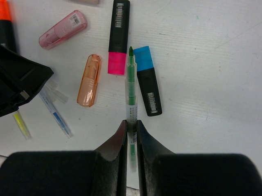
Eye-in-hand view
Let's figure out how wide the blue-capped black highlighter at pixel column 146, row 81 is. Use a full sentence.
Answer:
The breadth of the blue-capped black highlighter at pixel column 146, row 81 is about 3 centimetres.
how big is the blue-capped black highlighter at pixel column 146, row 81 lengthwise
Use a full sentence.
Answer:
Based on the photo, the length of the blue-capped black highlighter at pixel column 146, row 81 is estimated at 10 centimetres.
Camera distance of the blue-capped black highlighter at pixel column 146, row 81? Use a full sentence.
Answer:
From the viewpoint of this photo, the blue-capped black highlighter at pixel column 146, row 81 is 24 centimetres away.
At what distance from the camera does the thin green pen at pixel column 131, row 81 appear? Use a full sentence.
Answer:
The thin green pen at pixel column 131, row 81 is at a depth of 11 centimetres.
